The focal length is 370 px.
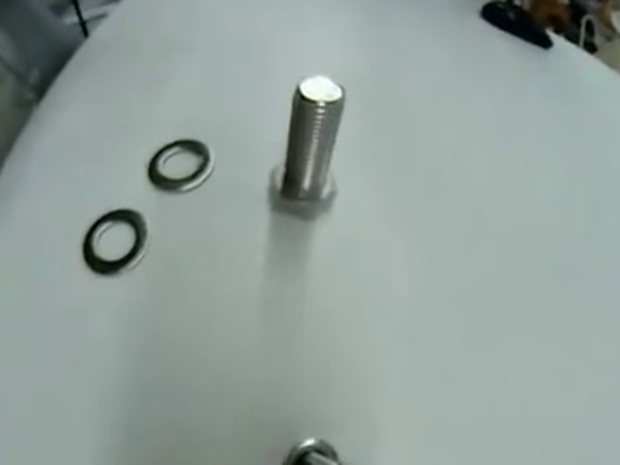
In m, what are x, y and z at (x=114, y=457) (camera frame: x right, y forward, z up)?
(-0.078, 0.108, -0.084)

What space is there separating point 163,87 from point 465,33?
0.304 meters

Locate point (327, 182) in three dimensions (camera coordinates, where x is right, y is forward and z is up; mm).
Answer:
(8, 166, 23)

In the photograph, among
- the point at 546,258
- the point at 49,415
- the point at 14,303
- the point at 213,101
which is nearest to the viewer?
the point at 49,415

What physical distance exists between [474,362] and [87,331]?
0.573ft

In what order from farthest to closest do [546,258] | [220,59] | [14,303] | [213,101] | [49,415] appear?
[220,59], [213,101], [546,258], [14,303], [49,415]

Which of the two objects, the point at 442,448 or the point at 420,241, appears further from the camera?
the point at 420,241

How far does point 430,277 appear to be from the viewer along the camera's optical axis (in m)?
0.167

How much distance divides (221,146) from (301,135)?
0.232ft

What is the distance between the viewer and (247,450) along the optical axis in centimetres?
11.8

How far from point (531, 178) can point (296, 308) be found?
187 millimetres

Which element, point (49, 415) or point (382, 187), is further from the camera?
point (382, 187)

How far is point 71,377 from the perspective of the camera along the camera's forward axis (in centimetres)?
12.2

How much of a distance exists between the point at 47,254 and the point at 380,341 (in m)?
0.166

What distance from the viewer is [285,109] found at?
213 millimetres

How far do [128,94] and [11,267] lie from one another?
0.133 m

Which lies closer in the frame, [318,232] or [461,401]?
[461,401]

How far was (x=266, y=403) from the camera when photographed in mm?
129

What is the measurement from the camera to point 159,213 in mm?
167

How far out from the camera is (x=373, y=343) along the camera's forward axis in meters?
0.147

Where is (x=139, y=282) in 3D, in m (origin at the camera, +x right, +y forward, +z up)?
(-0.075, 0.148, -0.019)

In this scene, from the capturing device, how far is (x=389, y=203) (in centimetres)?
18.5

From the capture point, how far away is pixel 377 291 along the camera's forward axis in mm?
159
